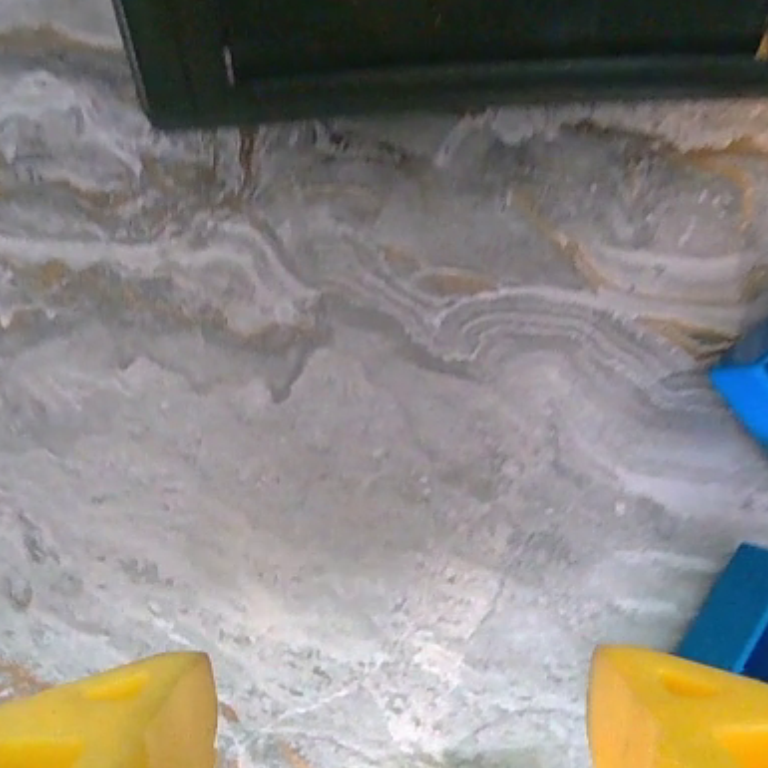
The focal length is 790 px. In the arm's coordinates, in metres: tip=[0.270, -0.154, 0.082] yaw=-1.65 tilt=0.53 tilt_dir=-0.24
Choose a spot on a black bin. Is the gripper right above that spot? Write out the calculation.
Black bin: at (477, 6)
Spot straight below the gripper: (368, 599)
Error right in the image: about 0.016 m
Error up in the image: about 0.100 m
Image right, in the arm's axes = (cos(yaw), sin(yaw)) = (cos(-1.65), sin(-1.65)) = (-0.079, -0.997)
Image up, in the arm's axes = (-sin(yaw), cos(yaw)) = (0.997, -0.079)
Move = error right * image right + error up * image up = 0.016 * (-0.079, -0.997) + 0.100 * (0.997, -0.079) = (0.098, -0.024) m
Goal = tip + move = (0.270, -0.154) + (0.098, -0.024) = (0.368, -0.178) m
Distance to move = sqrt(0.098^2 + (-0.024)^2) = 0.101 m
Lined up (within 0.02 m)? 0.101 >= 0.02, so no
